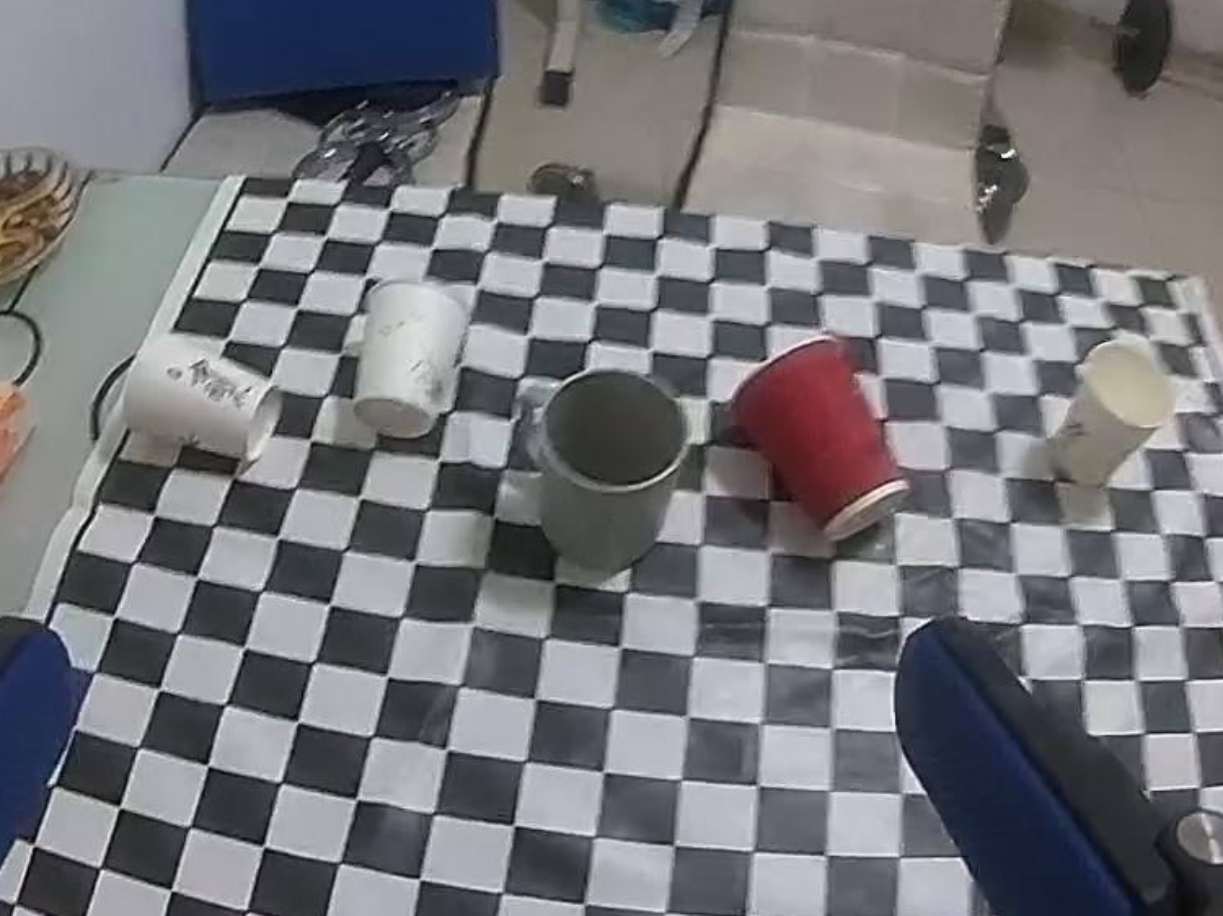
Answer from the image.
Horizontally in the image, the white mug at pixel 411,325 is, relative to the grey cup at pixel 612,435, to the left.
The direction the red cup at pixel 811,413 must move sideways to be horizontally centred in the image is left.
